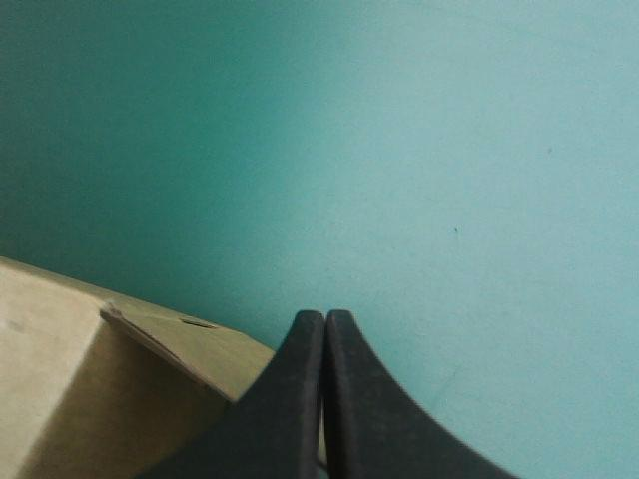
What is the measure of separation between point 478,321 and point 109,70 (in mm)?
328

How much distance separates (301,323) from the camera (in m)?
0.11

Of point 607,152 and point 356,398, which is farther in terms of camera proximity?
point 607,152

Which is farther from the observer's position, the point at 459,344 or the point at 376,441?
the point at 459,344

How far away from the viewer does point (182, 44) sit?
386 mm

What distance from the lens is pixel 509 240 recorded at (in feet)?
1.11

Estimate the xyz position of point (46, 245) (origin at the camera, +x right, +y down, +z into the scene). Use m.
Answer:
(-0.194, 0.021, 0.355)

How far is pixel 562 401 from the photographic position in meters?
0.31

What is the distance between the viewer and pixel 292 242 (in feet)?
1.14

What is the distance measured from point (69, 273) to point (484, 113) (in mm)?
317

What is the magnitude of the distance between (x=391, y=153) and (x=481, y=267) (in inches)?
4.00

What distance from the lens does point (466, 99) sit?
36.3cm

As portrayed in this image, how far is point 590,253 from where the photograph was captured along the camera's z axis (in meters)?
0.33

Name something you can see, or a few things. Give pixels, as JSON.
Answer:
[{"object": "box", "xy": [60, 379]}]

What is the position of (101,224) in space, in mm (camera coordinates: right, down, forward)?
(-156, 6, 356)

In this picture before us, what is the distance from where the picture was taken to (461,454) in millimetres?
65

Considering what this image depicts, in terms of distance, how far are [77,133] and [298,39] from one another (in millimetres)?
181
